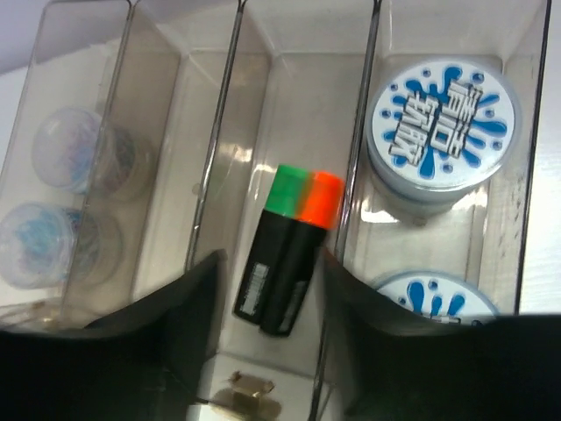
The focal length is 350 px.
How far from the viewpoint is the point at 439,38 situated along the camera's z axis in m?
0.210

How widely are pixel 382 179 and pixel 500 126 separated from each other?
0.180ft

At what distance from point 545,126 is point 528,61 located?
54 millimetres

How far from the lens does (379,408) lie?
2.50 inches

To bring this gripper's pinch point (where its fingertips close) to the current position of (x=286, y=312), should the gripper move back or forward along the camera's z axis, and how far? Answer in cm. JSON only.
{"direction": "forward", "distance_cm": 6.3}

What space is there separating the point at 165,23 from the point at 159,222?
0.468 feet

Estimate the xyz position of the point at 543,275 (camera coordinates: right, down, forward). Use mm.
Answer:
(147, 35, 192)

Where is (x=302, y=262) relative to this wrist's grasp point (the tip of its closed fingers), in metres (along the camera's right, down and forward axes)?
(0.018, 0.011, 0.062)

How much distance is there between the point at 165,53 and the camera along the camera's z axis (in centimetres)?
26.0

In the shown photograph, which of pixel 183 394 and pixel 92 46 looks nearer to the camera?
pixel 183 394

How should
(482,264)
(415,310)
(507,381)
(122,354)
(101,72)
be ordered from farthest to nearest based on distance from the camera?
(101,72) → (482,264) → (415,310) → (122,354) → (507,381)

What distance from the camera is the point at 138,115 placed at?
0.242 m

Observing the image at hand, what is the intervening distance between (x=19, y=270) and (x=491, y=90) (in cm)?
29.8

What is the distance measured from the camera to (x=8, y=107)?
334 millimetres

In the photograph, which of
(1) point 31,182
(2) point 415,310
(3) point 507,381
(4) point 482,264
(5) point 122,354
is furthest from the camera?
(1) point 31,182

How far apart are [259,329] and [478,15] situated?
22.5 centimetres

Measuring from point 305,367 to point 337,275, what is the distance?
13.6 cm

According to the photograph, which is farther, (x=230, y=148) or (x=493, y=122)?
(x=230, y=148)

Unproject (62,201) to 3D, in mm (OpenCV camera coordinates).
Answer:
(-149, -8, 233)

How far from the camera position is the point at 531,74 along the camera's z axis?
163mm

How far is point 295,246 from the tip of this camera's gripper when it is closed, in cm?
6.5

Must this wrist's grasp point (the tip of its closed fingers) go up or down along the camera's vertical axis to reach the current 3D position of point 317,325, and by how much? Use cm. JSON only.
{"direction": "down", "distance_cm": 5.3}

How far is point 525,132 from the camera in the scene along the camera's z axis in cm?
15.1

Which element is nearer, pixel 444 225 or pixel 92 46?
pixel 444 225

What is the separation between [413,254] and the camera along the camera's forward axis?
214mm

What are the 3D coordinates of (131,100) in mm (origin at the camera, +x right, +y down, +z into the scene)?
(-102, -77, 234)

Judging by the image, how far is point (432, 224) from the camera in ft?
0.697
